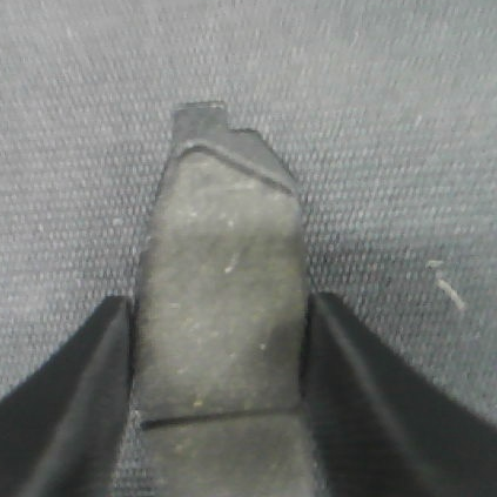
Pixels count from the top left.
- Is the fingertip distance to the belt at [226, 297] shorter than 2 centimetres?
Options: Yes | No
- Yes
